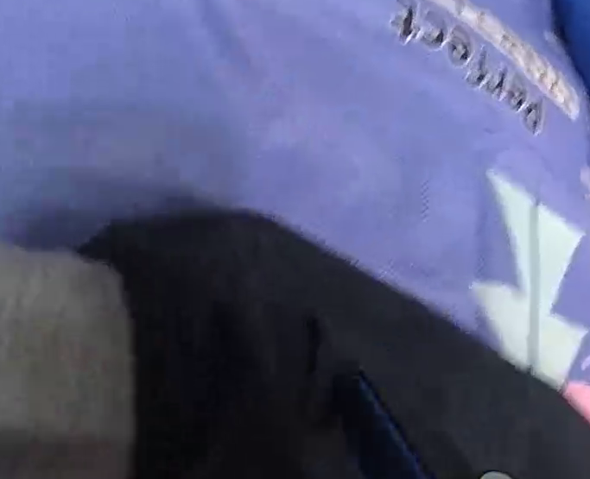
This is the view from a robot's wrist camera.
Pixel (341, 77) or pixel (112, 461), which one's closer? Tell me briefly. Weighing pixel (112, 461) against pixel (341, 77) for camera distance, the nearer is pixel (112, 461).
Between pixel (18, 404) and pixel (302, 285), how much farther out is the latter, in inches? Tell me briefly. Behind pixel (18, 404), at a greater camera distance, sits pixel (302, 285), by 2.0 in.
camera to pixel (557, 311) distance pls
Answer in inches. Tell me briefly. Along the camera's viewing axis, pixel (557, 311) is 9.2 in out.
